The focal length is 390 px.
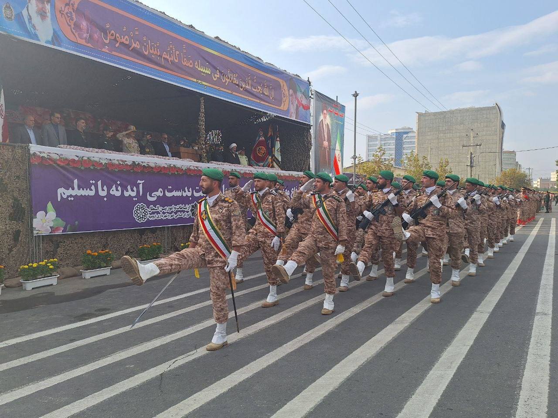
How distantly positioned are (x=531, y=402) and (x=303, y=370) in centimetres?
192

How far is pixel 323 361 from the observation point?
3.99 m

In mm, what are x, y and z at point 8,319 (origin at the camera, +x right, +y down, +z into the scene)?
(-3852, 1580, 5488)

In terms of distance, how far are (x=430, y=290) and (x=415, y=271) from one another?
1910 mm

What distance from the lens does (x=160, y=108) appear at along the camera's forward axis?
15477mm

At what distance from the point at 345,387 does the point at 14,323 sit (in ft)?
15.3

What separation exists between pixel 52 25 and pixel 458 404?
1026cm

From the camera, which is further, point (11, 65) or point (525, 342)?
point (11, 65)

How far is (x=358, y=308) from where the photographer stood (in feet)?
19.6

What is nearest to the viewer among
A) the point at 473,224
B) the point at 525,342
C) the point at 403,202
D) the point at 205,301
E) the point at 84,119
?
the point at 525,342

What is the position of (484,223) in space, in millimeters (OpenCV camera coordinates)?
(5600, 386, 10500)

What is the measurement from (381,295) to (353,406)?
3.87m

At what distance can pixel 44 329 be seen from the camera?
509cm

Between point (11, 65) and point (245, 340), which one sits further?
point (11, 65)

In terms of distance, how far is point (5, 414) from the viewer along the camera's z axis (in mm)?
3043

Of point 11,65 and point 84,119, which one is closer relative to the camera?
point 11,65

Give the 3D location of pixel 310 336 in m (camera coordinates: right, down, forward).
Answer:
(0.39, 1.57, 4.74)

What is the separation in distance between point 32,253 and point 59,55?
569 centimetres

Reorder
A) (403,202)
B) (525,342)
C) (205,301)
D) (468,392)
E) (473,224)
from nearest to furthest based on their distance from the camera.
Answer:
(468,392) → (525,342) → (205,301) → (403,202) → (473,224)

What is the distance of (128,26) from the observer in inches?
409

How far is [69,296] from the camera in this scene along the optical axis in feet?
22.2

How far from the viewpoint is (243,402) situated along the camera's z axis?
10.5 feet

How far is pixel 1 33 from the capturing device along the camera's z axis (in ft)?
25.6
